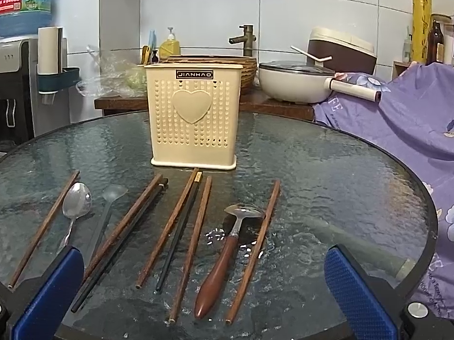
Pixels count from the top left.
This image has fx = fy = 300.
If the image were rotated 180 degrees, which side would the grey ladle at column 111, row 198 be on, right or left?
=> Right
Wiping the photo from its right edge toward its left edge, which gets reached sooner, the grey ladle at column 111, row 198 or the wooden-handled spoon at column 223, row 265?
=> The wooden-handled spoon
If the image were mistakenly rotated a full 360 degrees, which side of centre would the metal spoon at column 75, row 203 land on, left or right?
=> Left
From the camera's view, would pushing the wooden-handled spoon at column 223, row 265 on its left side make it slide toward the metal spoon at column 75, row 203?
=> No
If a robot cleared objects in order of distance from the camera, nearest first, would the grey ladle at column 111, row 198 be cleared before the wooden-handled spoon at column 223, row 265?
=> No
